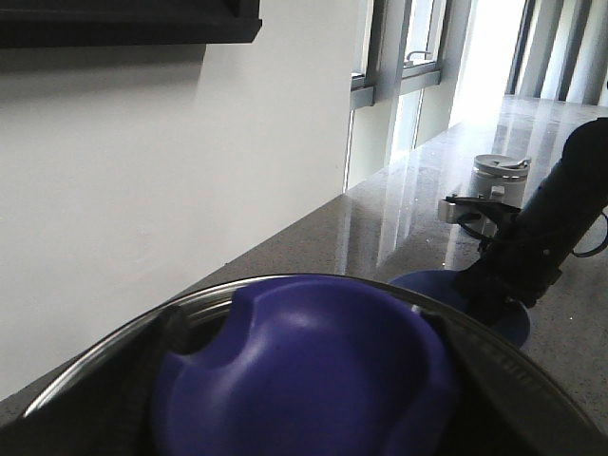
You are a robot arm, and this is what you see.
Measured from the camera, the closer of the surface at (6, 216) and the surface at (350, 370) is the surface at (350, 370).
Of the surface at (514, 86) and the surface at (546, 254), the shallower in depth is the surface at (546, 254).
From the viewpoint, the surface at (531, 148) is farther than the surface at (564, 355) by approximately 79.9 centimeters.
